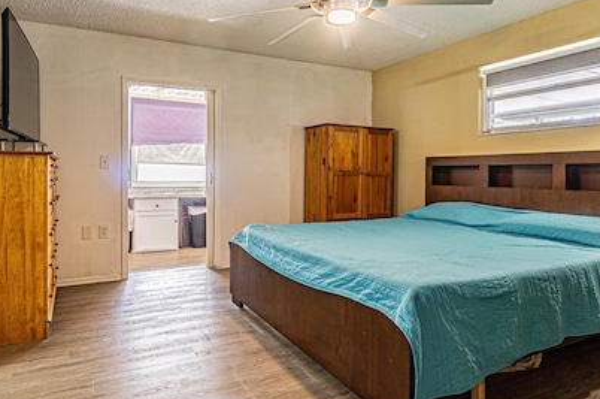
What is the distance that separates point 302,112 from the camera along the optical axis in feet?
16.7

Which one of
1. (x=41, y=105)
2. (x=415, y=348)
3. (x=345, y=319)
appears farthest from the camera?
(x=41, y=105)

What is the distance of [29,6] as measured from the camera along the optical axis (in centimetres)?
344

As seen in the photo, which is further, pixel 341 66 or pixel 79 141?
pixel 341 66

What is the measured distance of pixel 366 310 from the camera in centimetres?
182

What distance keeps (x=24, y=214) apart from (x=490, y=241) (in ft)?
9.72

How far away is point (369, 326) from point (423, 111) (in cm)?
352

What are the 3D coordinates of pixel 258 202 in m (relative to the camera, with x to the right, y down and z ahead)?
(-0.48, 0.03, 4.91)

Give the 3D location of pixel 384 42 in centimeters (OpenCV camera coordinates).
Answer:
(88, -163, 428)

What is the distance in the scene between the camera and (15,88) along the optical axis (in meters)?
2.67

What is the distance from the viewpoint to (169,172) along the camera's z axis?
645 centimetres

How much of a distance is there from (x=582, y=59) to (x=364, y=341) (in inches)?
120

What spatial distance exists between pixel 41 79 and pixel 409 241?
11.8 feet

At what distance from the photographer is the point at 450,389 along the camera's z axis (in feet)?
5.33

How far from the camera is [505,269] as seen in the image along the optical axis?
1.92 metres

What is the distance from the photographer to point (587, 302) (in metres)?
2.08

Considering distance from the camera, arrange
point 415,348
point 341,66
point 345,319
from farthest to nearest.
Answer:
point 341,66 → point 345,319 → point 415,348

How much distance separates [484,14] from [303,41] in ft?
5.59

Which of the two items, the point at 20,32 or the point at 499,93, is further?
the point at 499,93

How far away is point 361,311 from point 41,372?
1.75 m

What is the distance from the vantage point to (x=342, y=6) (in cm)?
228

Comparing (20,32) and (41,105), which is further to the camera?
(41,105)

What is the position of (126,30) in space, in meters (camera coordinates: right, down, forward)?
(-1.68, -1.64, 4.00)
